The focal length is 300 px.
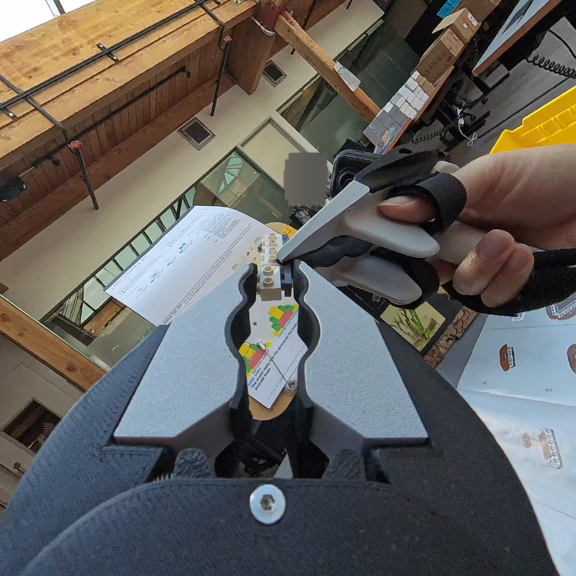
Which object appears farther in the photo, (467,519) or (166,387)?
(166,387)

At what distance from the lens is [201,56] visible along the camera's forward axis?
439.9 cm

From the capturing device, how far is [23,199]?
340.6 centimetres

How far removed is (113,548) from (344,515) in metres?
0.035

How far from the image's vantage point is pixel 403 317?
0.456 m

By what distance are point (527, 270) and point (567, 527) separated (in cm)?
23.2

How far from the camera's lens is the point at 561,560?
231 millimetres

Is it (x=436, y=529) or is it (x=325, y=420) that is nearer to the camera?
(x=436, y=529)

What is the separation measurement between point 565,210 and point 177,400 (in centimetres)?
20.6

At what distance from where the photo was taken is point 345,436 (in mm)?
66

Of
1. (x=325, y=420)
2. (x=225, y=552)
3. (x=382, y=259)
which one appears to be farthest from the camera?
(x=382, y=259)

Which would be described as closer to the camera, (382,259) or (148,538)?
(148,538)

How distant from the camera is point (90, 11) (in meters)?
3.163

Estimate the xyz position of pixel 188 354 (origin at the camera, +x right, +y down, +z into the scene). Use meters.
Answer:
(-0.028, 0.018, 0.083)

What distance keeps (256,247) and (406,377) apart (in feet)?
1.742

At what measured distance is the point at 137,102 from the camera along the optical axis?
3.917 meters

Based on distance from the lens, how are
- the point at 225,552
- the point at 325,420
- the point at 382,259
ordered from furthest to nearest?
the point at 382,259, the point at 325,420, the point at 225,552

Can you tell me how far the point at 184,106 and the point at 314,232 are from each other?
562.2cm

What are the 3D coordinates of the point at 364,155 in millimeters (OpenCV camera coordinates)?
(65, -112, 263)

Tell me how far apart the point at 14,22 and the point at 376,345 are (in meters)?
4.648

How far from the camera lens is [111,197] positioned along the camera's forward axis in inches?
157.86

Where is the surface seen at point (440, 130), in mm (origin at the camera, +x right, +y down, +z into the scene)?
(1650, -1698, 3377)

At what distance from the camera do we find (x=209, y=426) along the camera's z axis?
6.7cm
